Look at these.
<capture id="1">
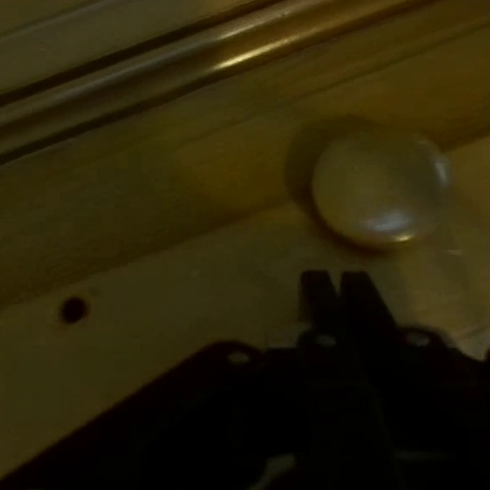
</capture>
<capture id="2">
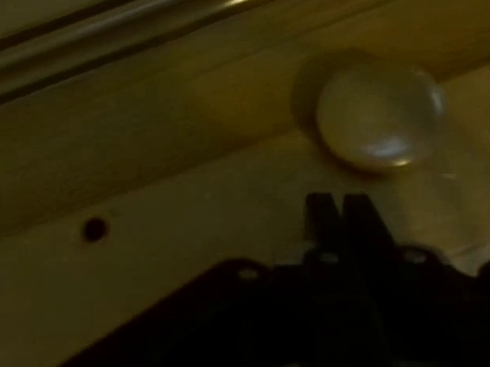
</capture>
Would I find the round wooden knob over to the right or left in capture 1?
right

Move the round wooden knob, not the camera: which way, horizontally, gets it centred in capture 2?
left

